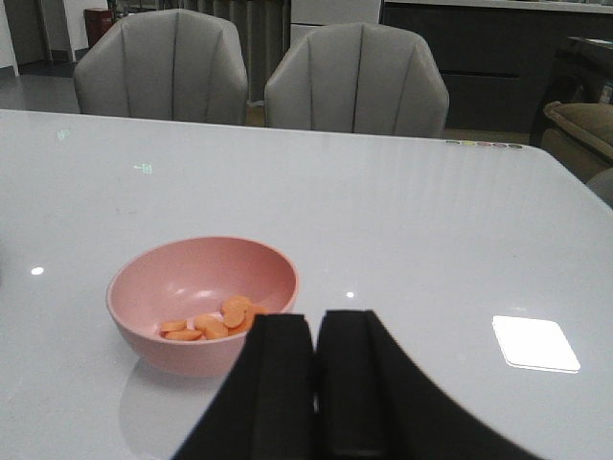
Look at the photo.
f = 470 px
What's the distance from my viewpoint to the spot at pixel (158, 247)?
around 0.394 meters

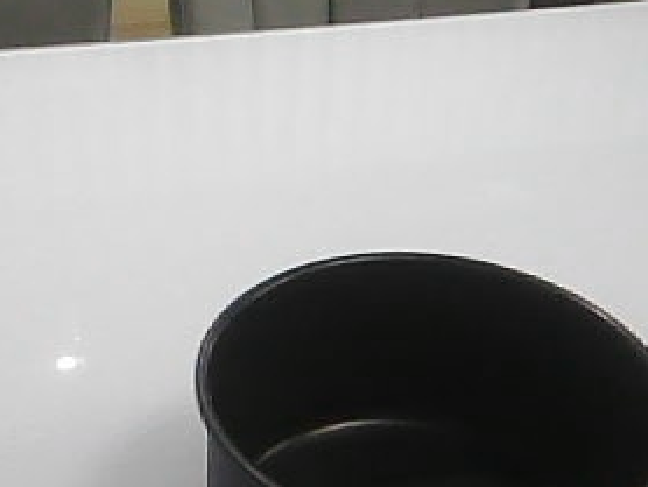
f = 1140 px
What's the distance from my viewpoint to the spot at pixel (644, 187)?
around 0.748 meters

